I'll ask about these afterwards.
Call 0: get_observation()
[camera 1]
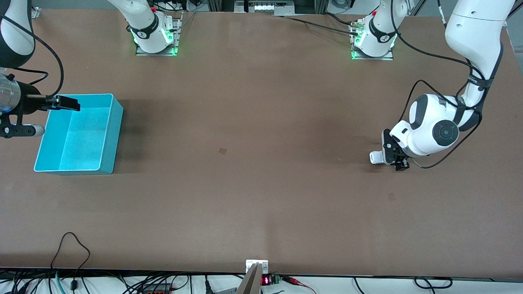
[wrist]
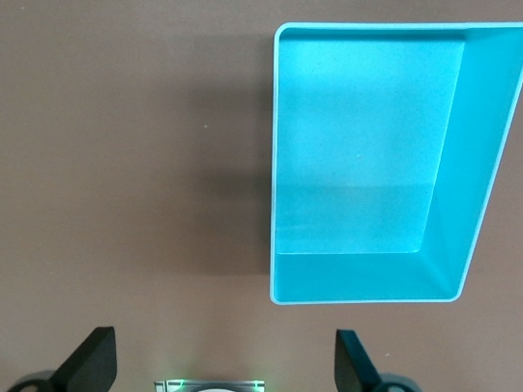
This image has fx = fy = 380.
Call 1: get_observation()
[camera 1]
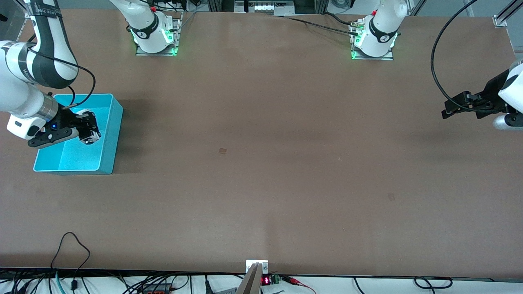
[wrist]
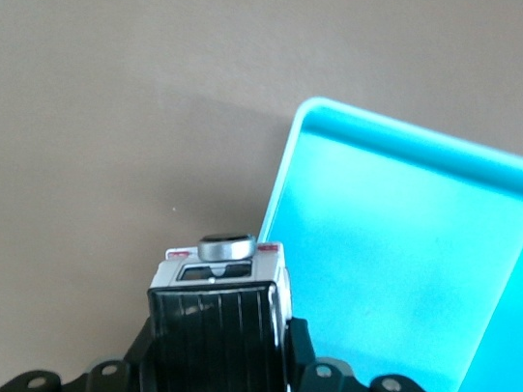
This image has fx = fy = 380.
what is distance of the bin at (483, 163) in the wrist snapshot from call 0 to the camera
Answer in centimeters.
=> 41.5
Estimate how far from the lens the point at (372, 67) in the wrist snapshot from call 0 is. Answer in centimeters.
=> 45.1
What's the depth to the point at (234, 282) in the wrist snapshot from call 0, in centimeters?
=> 57.3
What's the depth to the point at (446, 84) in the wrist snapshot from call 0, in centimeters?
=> 46.1
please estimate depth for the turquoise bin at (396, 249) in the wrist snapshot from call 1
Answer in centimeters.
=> 34.0
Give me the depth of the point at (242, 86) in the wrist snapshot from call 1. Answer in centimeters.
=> 32.6
